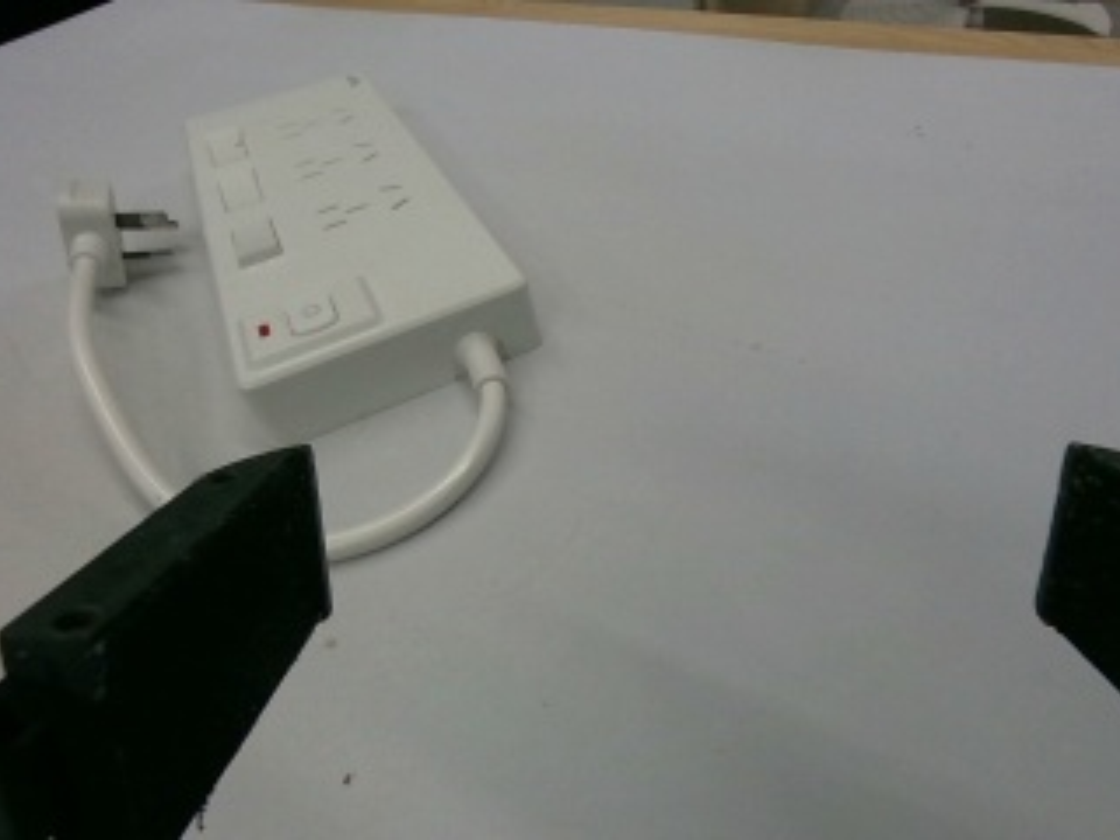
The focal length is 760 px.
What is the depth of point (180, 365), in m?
0.25
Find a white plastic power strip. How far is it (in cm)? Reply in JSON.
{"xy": [362, 271], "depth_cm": 23.4}
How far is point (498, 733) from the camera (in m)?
0.15
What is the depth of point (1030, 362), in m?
0.21
